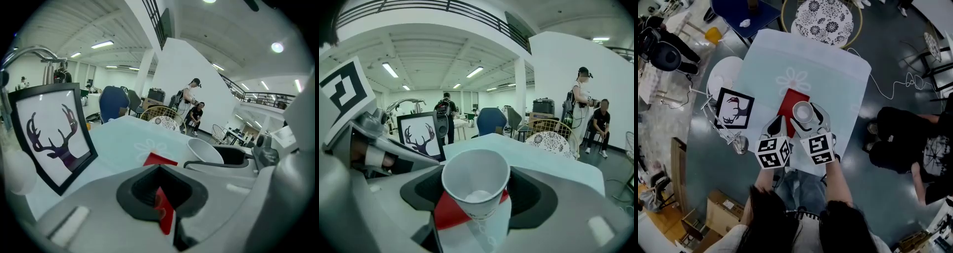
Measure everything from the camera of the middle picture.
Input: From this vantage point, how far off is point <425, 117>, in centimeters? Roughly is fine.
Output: Around 29 centimeters.
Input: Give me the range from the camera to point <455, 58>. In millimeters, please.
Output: Around 2291 millimeters.
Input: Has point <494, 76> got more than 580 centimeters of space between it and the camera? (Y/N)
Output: N.
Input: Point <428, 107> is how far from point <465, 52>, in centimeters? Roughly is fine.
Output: Around 428 centimeters.
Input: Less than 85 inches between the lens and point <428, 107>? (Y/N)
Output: N.
